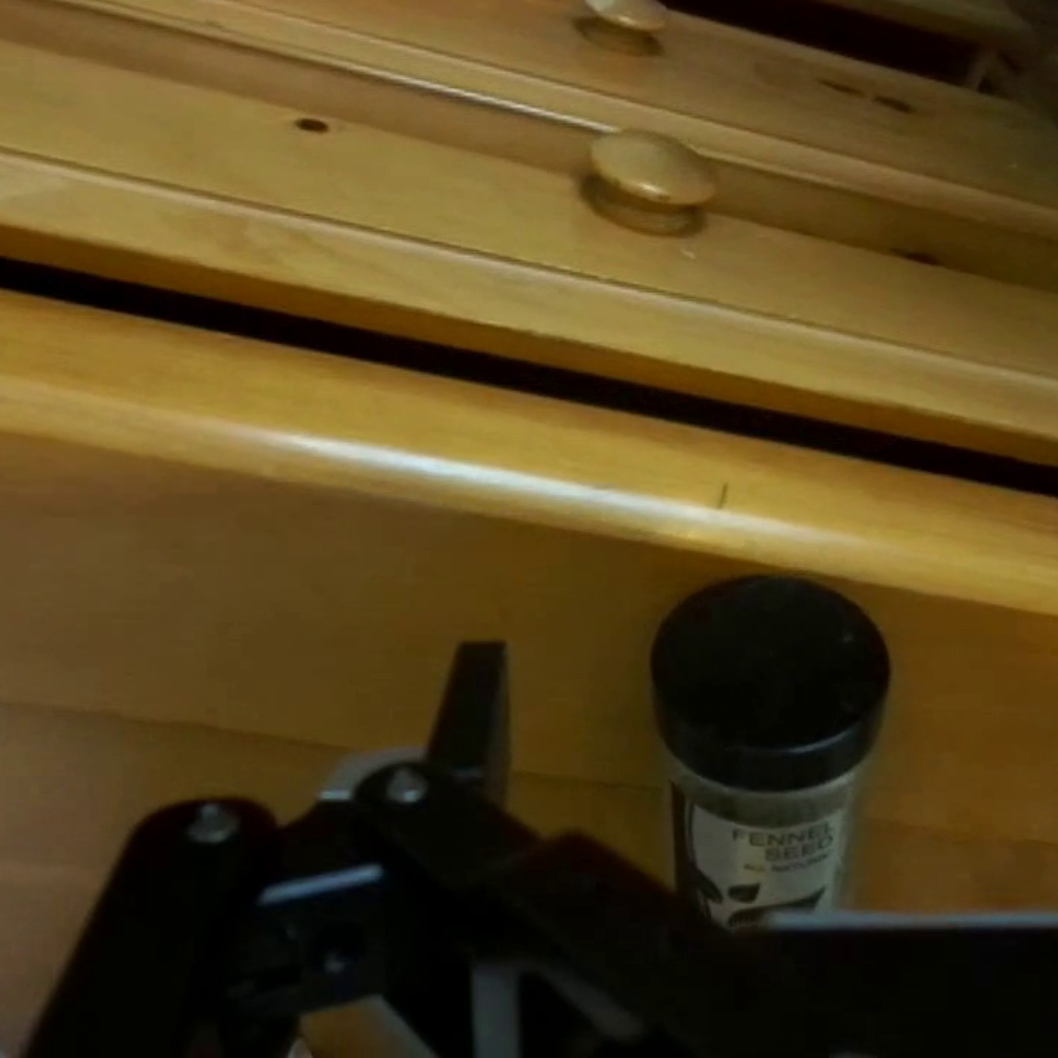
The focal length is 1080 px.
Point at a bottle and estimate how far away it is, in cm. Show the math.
Position in the image: (766, 644)
Edge pixels: (668, 760), (875, 737)
Size in pixels = √((875 - 668)² + (760 - 737)²) = 208 px
Physical size ≈ 3.8 cm
Distance = focal length · physical size / size in pixels = 1080 · 3.8 / 208 = 19.7 cm
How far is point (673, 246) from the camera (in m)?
0.37
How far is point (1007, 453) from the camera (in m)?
0.35
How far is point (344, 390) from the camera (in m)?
0.22
